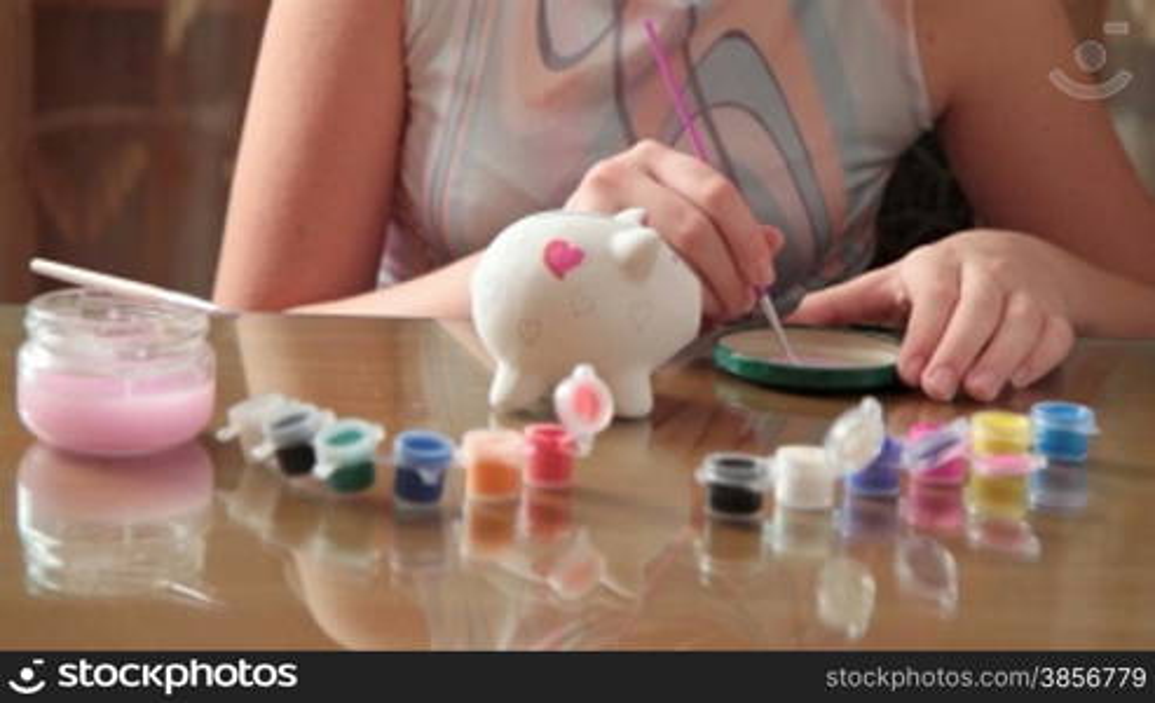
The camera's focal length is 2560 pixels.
A grasp on the white ceramic piggy bank located at (x=582, y=305) requires a jaw opening of about three inches.
In reality, the glass jar located at (x=113, y=373) is three inches wide.
The longest side of the green round palette located at (x=816, y=359) is approximately three inches.
The vector from the green round palette located at (x=816, y=359) to the blue paint pot located at (x=420, y=467) has a length of ten inches.
From the viewpoint of this photo, the white paintbrush located at (x=120, y=287) is forty-two inches away.
